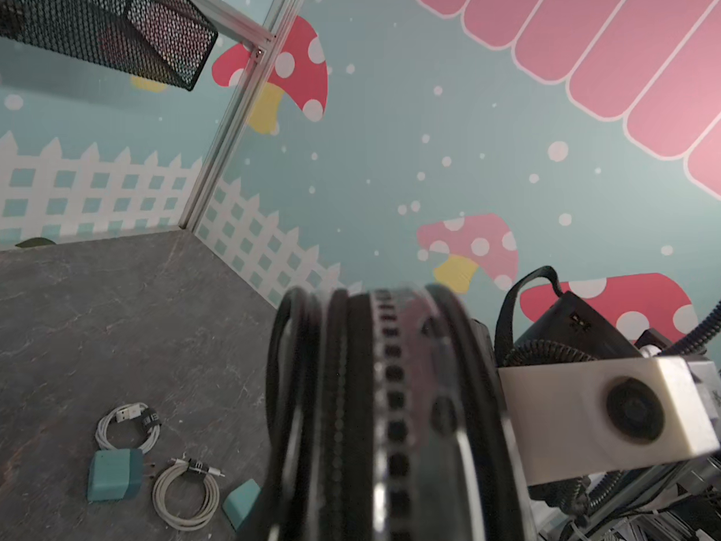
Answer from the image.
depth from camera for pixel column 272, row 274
89.7 centimeters.
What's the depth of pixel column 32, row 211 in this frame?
60.5 centimeters.
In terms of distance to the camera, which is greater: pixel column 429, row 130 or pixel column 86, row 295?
Pixel column 429, row 130.
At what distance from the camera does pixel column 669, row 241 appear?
62.7 centimeters.
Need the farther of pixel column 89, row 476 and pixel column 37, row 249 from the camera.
Pixel column 37, row 249.
